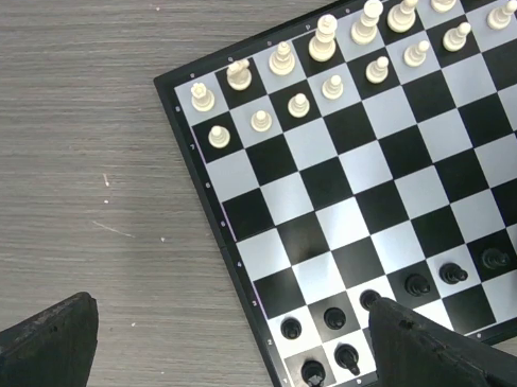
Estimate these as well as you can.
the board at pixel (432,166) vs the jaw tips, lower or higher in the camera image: higher
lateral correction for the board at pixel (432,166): right
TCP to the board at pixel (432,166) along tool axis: 18.3 cm
